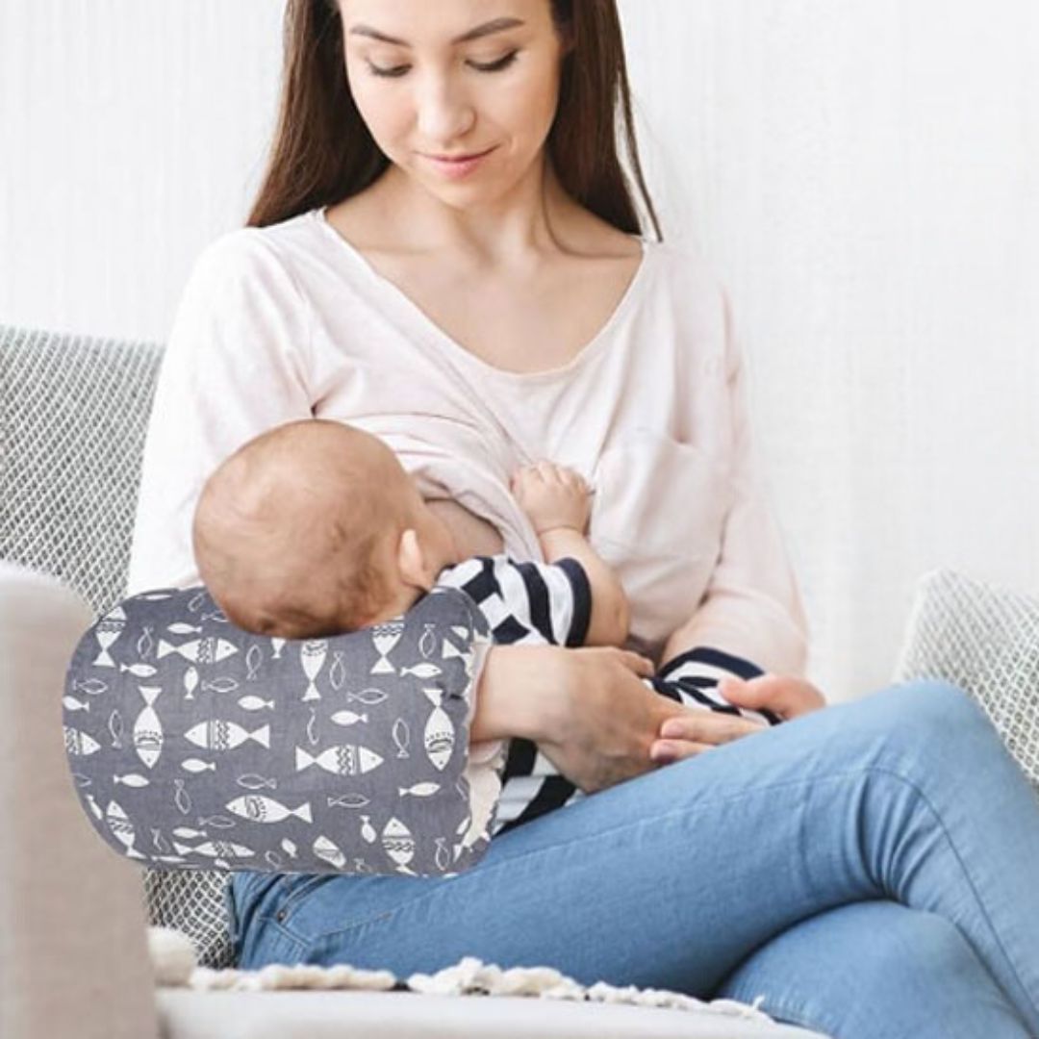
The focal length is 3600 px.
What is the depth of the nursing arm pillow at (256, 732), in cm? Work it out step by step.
Edge pixels: (68, 761), (498, 764)
Physical size ~ 21.4 cm
Size in pixels = sqrt((498 - 68)**2 + (764 - 761)**2) = 430 px
Distance from the camera = focal length * physical size / size in pixels = 3600 * 21.4 / 430 = 179.2 cm
